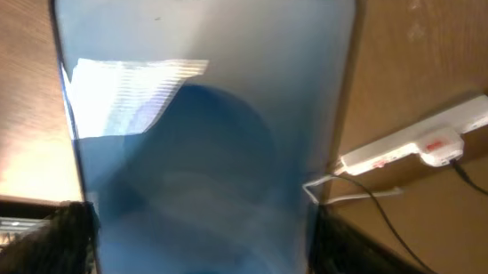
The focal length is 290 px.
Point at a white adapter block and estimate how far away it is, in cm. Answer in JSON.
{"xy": [414, 140], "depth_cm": 41.7}
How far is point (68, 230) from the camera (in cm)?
7.7
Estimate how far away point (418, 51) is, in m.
0.279
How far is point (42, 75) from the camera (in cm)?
21.3
